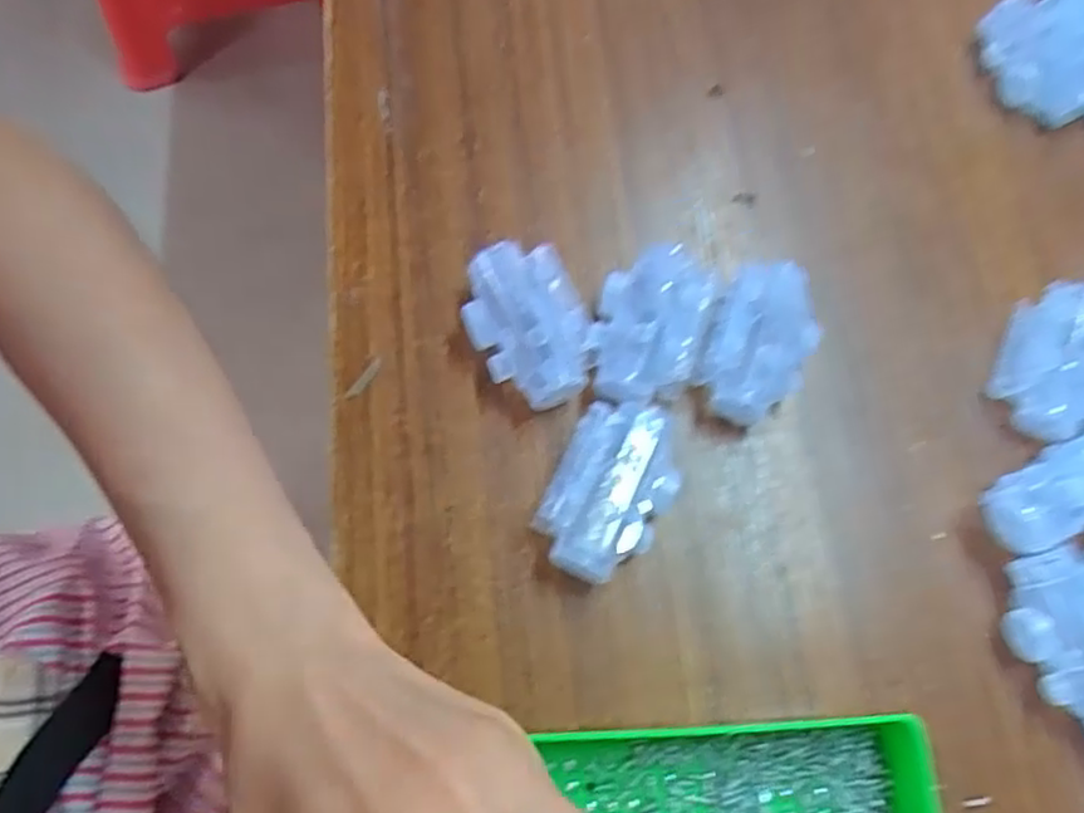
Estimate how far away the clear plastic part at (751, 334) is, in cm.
35.2
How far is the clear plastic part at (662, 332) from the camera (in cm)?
34.6
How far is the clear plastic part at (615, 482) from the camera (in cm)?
32.1
